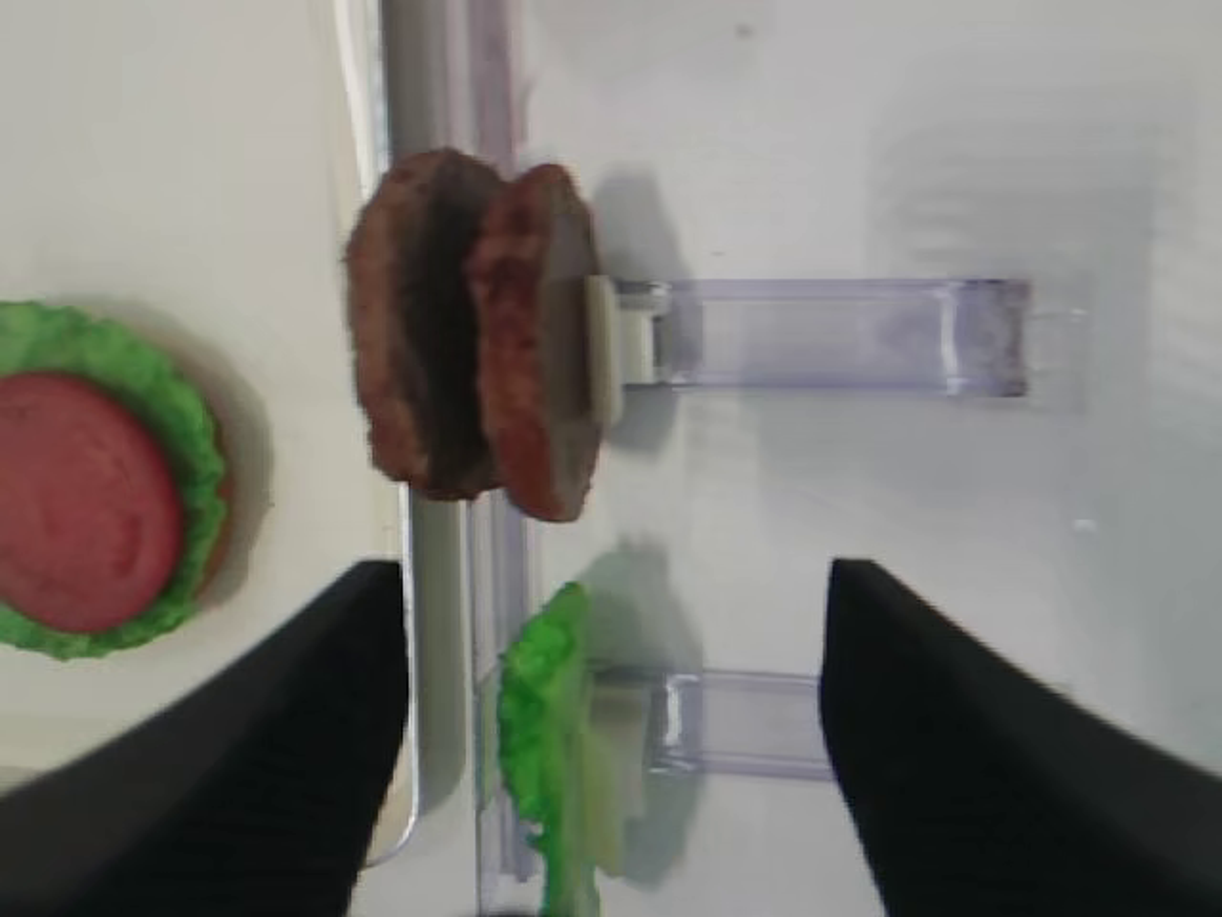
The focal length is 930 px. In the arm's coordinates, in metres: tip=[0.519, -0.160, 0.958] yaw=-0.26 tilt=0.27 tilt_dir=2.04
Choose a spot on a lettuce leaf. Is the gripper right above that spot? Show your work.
Lettuce leaf: at (62, 339)
Where the gripper would land: (711, 417)
Gap right in the picture: about -0.198 m
Gap up in the picture: about 0.021 m
Picture right, in the arm's axes = (cos(yaw), sin(yaw)) = (cos(-0.26), sin(-0.26)) = (0.966, -0.257)
Picture up, in the arm's axes = (-sin(yaw), cos(yaw)) = (0.257, 0.966)
Move = gap right * picture right + gap up * picture up = -0.198 * (0.966, -0.257) + 0.021 * (0.257, 0.966) = (-0.186, 0.071) m
New position = tip + move = (0.519, -0.160) + (-0.186, 0.071) = (0.333, -0.089) m
Distance to move = sqrt((-0.186)^2 + 0.071^2) = 0.199 m
Lined up (within 0.02 m)? 0.199 >= 0.02, so no
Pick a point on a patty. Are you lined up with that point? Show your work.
Patty: at (417, 228)
Where the gripper would land: (711, 417)
Gap right in the picture: about -0.063 m
Gap up in the picture: about 0.054 m
Picture right, in the arm's axes = (cos(yaw), sin(yaw)) = (cos(-0.26), sin(-0.26)) = (0.966, -0.257)
Picture up, in the arm's axes = (-sin(yaw), cos(yaw)) = (0.257, 0.966)
Move = gap right * picture right + gap up * picture up = -0.063 * (0.966, -0.257) + 0.054 * (0.257, 0.966) = (-0.047, 0.068) m
New position = tip + move = (0.519, -0.160) + (-0.047, 0.068) = (0.472, -0.092) m
Distance to move = sqrt((-0.047)^2 + 0.068^2) = 0.083 m
Lined up (within 0.02 m)? 0.083 >= 0.02, so no
